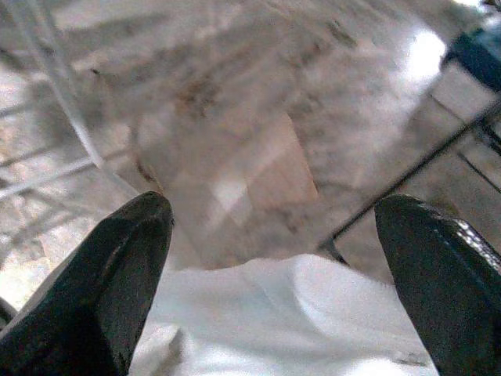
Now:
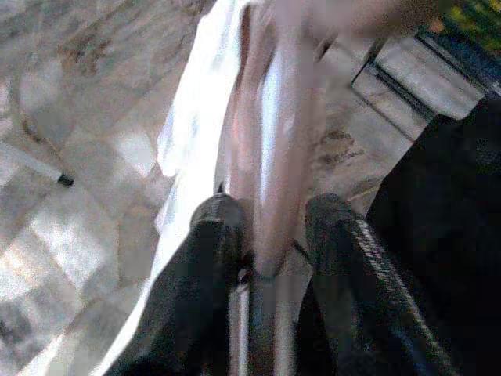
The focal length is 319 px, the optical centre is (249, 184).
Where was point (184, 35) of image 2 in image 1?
[287, 87]
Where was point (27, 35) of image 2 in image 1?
[150, 80]
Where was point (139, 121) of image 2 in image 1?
[239, 168]
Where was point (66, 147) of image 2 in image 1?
[170, 186]
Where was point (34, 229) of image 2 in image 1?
hidden
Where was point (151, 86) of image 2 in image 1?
[252, 135]
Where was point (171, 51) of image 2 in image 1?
[274, 102]
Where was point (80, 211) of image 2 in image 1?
[177, 254]
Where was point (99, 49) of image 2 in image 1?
[209, 96]
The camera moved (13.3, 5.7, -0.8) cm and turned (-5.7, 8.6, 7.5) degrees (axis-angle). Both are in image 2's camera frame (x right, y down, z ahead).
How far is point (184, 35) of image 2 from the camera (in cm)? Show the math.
In image 1: (287, 87)
Lens distortion: small
With the camera's turn undone = (287, 87) rotated by (5.7, -8.6, -7.5) degrees = (224, 50)
Disparity in x = 224 - 184 = 40 px
Pixels from centre = 224 - 249 = -25 px
Depth = (focal length · move right - pixels from centre · move ahead) / disparity = (319 · 13.3 - (-25) · (-0.8)) / 40 = (4242.7 - 20) / 40 = 4222.7 / 40 = 105.6 cm
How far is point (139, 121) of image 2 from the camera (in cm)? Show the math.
In image 1: (239, 168)
Lens distortion: small
With the camera's turn undone = (239, 168) rotated by (5.7, -8.6, -7.5) degrees = (186, 140)
Disparity in x = 186 - 139 = 47 px
Pixels from centre = 186 - 249 = -63 px
Depth = (focal length · move right - pixels from centre · move ahead) / disparity = (319 · 13.3 - (-63) · (-0.8)) / 47 = (4242.7 - 50.4) / 47 = 4192.3 / 47 = 89.2 cm
